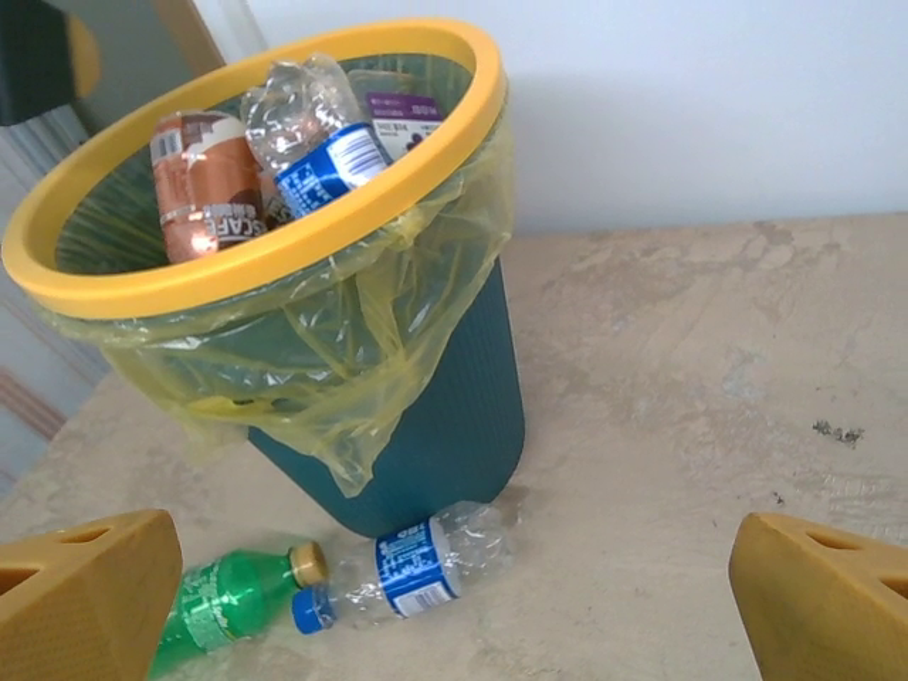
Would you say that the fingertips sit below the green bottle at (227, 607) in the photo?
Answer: no
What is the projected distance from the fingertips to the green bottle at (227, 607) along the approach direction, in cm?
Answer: 18.7 cm
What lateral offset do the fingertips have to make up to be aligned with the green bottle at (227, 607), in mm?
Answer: 157 mm left
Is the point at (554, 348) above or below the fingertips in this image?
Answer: above
